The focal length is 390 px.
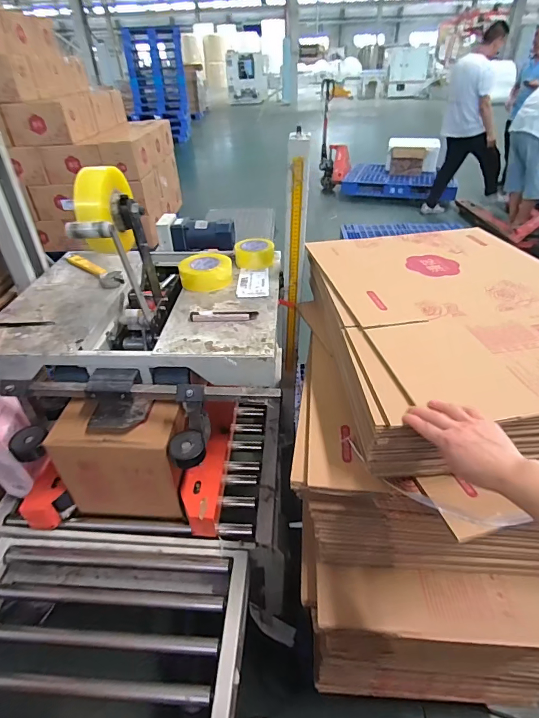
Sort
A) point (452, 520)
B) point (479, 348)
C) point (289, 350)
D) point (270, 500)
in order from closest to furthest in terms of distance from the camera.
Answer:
point (452, 520) → point (479, 348) → point (270, 500) → point (289, 350)

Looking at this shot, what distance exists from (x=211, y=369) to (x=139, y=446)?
0.699 feet

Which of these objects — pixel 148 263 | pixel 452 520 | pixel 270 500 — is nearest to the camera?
pixel 452 520

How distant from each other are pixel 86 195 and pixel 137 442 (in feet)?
1.59

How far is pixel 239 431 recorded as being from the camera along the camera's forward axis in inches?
47.87

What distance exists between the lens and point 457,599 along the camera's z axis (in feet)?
2.20

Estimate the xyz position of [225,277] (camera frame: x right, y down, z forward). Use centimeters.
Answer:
(-11.7, -21.8, 104.7)

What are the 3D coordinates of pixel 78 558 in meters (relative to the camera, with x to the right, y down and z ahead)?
(-0.454, 0.476, 0.935)

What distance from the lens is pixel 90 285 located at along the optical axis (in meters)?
1.06

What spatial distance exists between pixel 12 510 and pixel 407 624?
0.93 m

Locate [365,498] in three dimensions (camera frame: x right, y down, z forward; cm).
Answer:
(15.9, 23.1, 64.8)

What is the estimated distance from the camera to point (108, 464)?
0.83 meters

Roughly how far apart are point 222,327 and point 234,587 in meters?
0.57

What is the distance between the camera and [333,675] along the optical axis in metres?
0.94

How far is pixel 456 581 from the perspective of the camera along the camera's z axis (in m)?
0.69

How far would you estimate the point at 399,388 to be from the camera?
0.60m

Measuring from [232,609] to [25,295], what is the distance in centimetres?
91.1

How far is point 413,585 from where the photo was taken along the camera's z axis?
0.69m

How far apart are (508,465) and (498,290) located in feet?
1.63

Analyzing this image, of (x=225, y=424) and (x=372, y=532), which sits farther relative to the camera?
(x=225, y=424)

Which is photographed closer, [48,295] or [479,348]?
[479,348]

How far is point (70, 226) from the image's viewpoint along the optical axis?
2.390ft

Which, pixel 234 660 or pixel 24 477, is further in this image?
pixel 24 477
